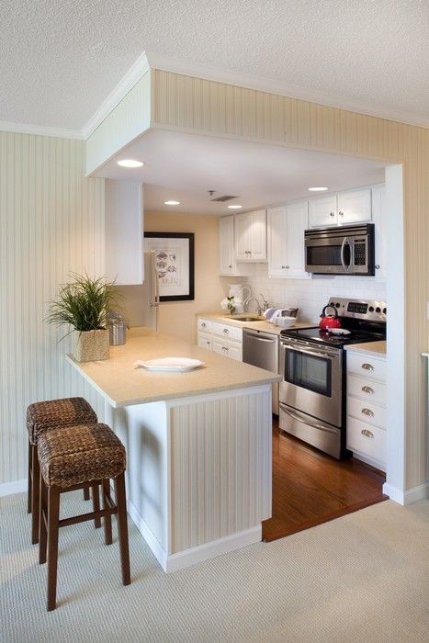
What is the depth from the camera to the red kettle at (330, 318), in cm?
427.7
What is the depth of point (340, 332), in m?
4.090
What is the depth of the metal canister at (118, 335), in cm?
341.6
